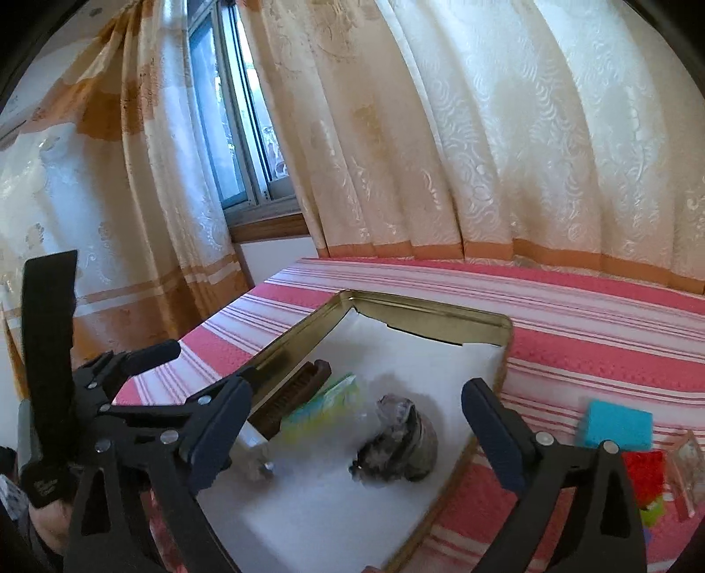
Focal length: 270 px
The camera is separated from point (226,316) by 46.7 centimetres.
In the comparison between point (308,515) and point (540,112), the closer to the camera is point (308,515).
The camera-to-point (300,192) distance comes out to 54.6 centimetres.
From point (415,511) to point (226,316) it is 45.1 centimetres.
